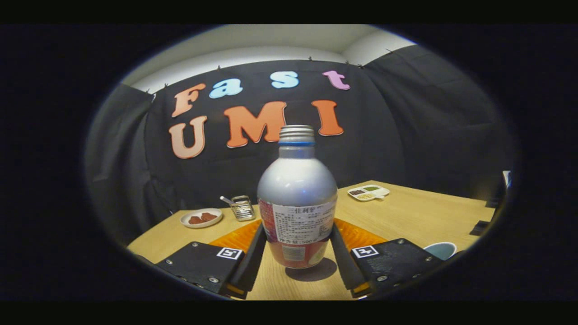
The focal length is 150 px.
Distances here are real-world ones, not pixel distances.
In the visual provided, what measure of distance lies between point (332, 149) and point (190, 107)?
3.402ft

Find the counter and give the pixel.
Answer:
[420, 212]

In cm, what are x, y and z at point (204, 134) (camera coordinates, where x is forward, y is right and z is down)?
(79.9, -56.0, -25.0)

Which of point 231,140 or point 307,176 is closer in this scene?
point 307,176

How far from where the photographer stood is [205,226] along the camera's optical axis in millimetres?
466

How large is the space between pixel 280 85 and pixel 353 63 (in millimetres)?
714

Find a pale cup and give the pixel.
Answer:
(442, 249)

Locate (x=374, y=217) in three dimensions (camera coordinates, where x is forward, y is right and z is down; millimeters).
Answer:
(371, 244, 167)

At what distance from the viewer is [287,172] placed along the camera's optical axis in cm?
10.1

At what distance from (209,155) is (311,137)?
0.890 metres

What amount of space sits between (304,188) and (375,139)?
3.275ft

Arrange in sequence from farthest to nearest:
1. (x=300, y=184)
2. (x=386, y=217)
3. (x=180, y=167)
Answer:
(x=180, y=167)
(x=386, y=217)
(x=300, y=184)

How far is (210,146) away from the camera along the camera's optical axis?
0.814 meters

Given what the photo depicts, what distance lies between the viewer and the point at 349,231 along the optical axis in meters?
0.106

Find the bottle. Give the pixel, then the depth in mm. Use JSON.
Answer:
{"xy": [297, 198], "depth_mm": 94}

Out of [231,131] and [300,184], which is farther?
[231,131]

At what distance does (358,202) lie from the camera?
1.687 feet

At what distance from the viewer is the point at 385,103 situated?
801 millimetres

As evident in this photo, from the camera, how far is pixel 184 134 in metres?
0.778

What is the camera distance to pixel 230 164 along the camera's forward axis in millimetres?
841
